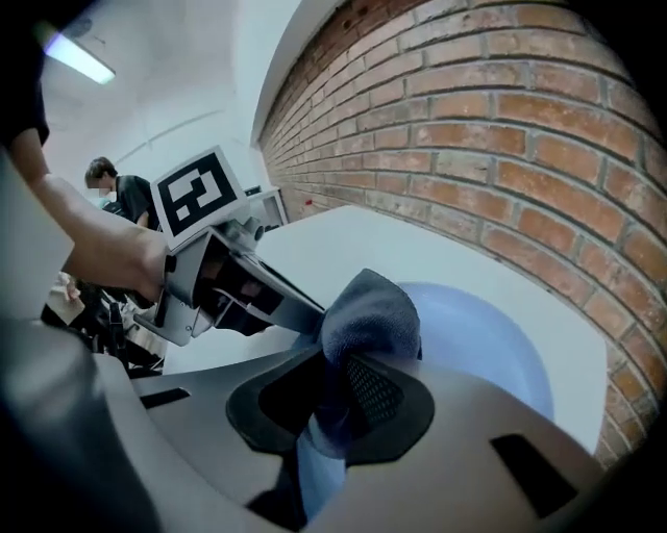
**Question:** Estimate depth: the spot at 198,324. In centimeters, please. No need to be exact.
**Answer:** about 11 cm

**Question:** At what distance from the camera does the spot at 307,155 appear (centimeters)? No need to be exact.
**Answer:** about 74 cm

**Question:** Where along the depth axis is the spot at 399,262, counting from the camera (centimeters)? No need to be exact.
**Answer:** about 28 cm

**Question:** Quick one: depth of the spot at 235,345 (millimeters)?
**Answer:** about 193 mm

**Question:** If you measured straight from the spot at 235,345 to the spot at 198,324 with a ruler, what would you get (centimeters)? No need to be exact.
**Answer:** about 11 cm

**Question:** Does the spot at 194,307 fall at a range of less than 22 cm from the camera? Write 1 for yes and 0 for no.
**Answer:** 1

